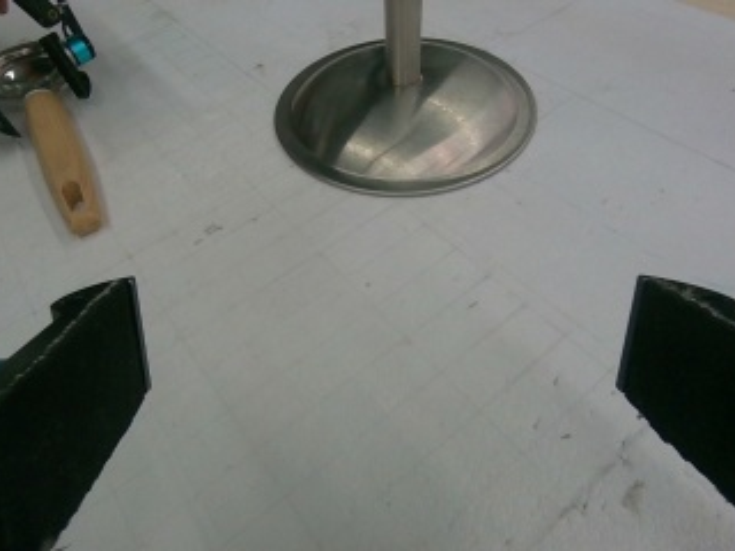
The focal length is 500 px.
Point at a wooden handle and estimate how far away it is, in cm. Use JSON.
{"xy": [63, 157], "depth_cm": 26.5}
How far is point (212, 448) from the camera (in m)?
0.180
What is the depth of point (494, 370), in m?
0.187
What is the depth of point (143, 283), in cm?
22.9
